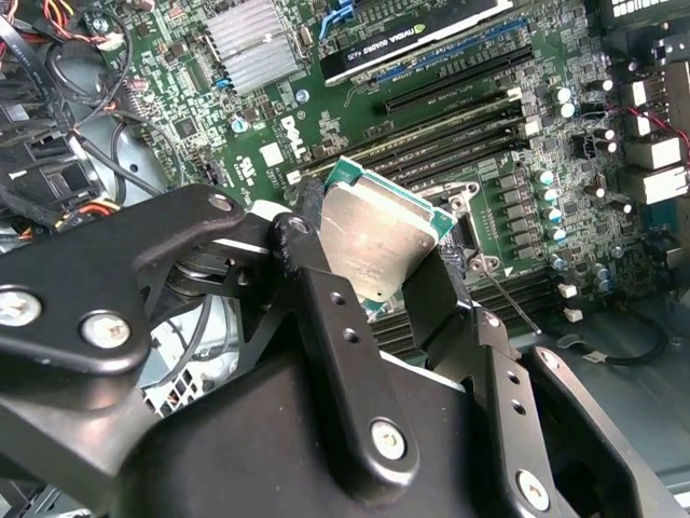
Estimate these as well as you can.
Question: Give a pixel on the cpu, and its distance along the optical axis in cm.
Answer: (377, 243), 14 centimetres

